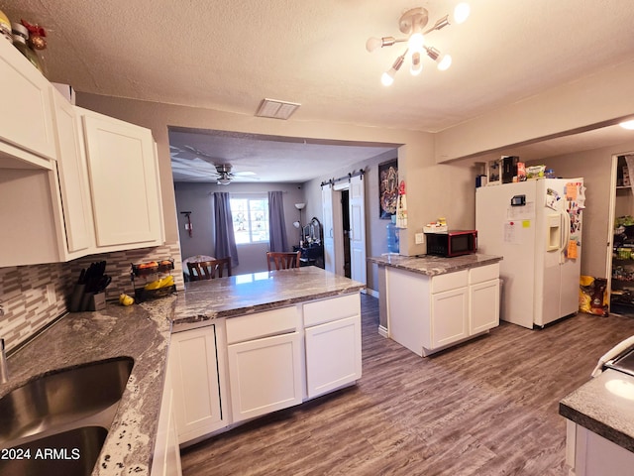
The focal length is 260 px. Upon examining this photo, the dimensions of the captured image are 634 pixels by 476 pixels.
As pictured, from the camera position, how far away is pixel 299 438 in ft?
5.41

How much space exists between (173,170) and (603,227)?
6.21m

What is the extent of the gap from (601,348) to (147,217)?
13.3 ft

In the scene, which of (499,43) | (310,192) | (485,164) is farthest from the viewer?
(310,192)

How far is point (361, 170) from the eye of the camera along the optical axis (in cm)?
416

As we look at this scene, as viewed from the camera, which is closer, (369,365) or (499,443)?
(499,443)

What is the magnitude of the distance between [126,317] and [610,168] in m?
5.36

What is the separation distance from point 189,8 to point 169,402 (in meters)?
1.66

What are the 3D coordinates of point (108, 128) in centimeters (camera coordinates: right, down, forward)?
(-114, -60, 142)

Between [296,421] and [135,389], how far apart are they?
127 cm

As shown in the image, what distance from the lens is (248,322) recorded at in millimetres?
1613

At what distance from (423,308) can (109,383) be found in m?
2.28

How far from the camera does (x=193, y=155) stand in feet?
11.1

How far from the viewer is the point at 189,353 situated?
1494 mm

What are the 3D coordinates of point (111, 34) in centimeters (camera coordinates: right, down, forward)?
(-95, -94, 121)

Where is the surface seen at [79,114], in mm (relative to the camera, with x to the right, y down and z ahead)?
(-1182, -614, 1293)

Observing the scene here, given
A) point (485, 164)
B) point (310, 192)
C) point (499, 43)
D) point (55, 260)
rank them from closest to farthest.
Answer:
point (55, 260) < point (499, 43) < point (485, 164) < point (310, 192)

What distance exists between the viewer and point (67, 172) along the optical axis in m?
1.14

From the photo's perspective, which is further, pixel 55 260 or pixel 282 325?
pixel 282 325

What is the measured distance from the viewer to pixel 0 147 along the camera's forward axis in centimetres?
78

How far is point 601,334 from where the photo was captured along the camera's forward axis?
2740 mm

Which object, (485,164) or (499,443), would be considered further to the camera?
(485,164)

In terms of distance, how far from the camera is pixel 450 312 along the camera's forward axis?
8.06 feet
